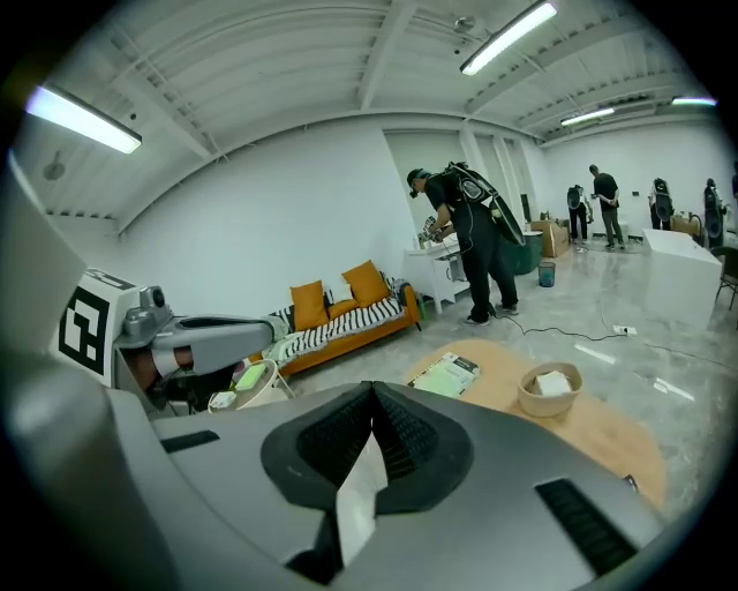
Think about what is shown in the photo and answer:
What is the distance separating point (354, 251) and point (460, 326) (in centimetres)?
147.1

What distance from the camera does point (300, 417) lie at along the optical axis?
0.200 ft

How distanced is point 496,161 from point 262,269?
4472 mm

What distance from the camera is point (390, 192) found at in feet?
6.624

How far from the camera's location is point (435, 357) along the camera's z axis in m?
0.765

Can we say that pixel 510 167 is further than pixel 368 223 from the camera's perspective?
Yes

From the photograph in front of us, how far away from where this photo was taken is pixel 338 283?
2.098m

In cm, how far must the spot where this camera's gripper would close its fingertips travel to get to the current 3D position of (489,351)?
78.6

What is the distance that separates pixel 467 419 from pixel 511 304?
1.961 metres

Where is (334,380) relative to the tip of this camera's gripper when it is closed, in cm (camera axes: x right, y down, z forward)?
(-35.0, 71.9, 139.1)

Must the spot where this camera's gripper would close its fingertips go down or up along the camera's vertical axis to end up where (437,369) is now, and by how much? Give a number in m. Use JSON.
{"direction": "down", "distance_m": 0.244}

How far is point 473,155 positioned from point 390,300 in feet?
9.689

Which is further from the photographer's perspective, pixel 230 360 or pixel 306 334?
pixel 306 334

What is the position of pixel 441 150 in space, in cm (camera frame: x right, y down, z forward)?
(108.1, -234.8, 219.5)

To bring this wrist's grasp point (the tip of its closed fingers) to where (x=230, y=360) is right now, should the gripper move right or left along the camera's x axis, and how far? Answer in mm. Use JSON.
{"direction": "left", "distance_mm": 108}

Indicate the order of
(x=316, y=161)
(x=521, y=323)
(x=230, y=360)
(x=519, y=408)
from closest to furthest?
1. (x=230, y=360)
2. (x=519, y=408)
3. (x=521, y=323)
4. (x=316, y=161)

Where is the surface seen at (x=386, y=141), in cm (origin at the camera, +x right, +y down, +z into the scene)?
(18.7, -220.1, 196.9)

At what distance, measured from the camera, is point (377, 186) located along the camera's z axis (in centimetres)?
196.7

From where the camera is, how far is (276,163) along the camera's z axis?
5.252ft

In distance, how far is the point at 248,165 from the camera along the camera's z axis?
1513mm

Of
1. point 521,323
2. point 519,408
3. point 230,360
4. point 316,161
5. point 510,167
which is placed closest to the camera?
point 230,360

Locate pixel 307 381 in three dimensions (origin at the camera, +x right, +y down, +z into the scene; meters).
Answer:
(-0.665, 0.849, 1.582)

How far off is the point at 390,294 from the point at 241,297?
180.3cm

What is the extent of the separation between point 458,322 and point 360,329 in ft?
3.376

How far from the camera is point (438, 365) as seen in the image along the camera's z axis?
675 millimetres

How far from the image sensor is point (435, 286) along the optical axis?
1913 mm
